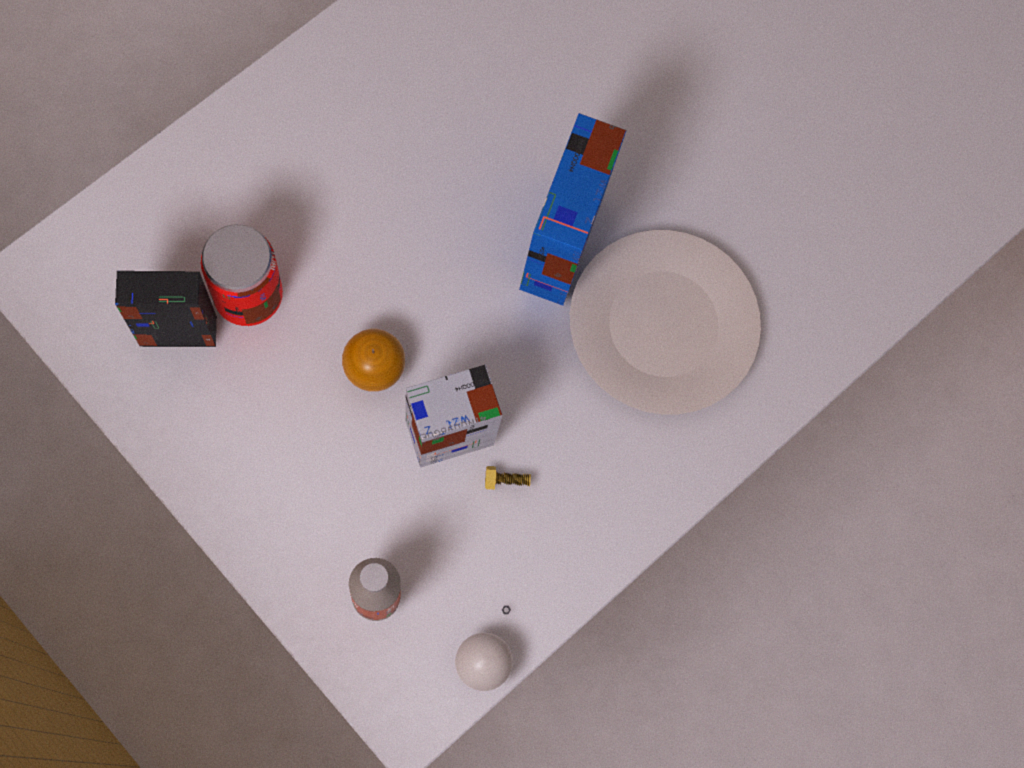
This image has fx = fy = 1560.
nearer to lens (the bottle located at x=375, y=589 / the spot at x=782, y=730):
bottle located at x=375, y=589
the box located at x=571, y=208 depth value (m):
1.76
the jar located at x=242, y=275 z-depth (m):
1.78
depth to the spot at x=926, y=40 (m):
2.08
